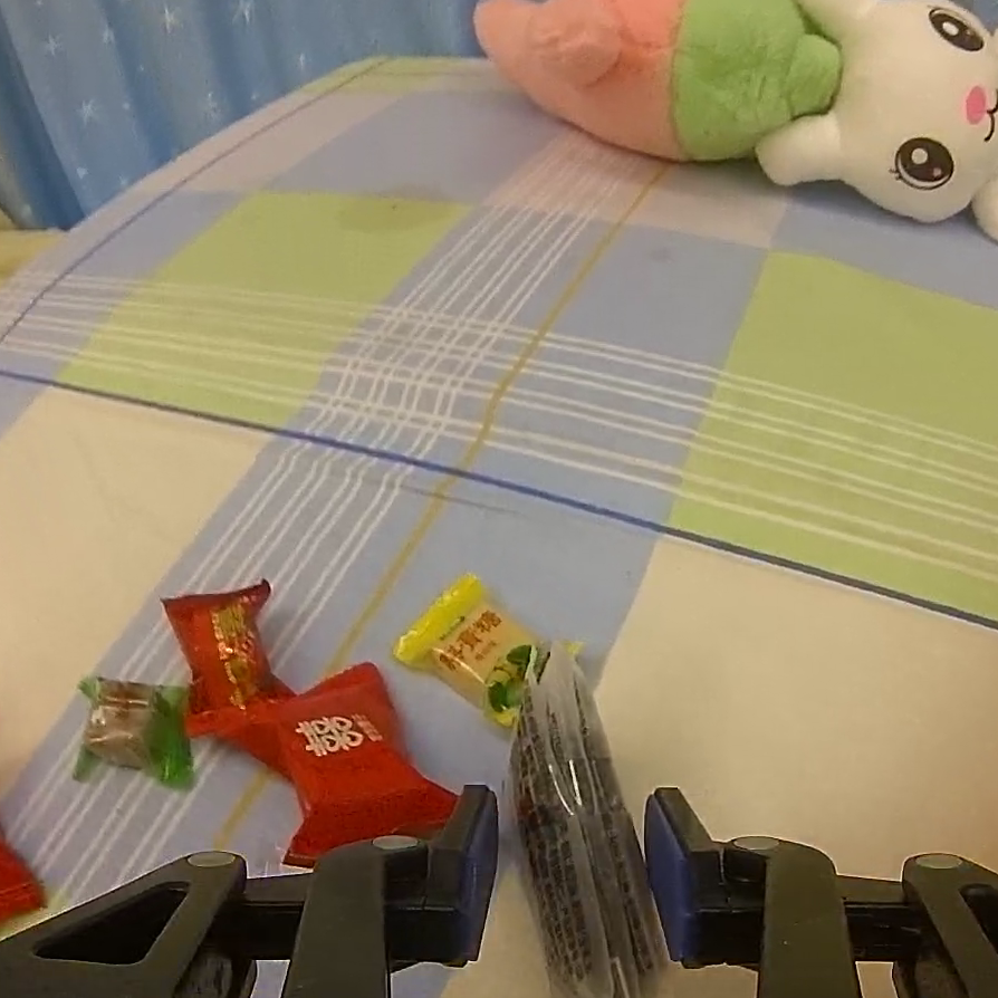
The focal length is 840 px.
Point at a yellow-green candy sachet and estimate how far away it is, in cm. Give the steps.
Pixel: (474, 654)
Endpoints: (451, 688), (502, 610)
Apparent size = sqrt((502 - 451)^2 + (688 - 610)^2) = 93 px
Real size: about 2.5 cm
Distance from the camera = focal length * real size / apparent size = 840 * 2.5 / 93 = 22.6 cm
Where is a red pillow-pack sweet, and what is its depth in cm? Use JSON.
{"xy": [344, 763], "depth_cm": 18.4}
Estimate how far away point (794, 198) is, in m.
0.381
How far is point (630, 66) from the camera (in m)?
0.336
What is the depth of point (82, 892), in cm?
19.4
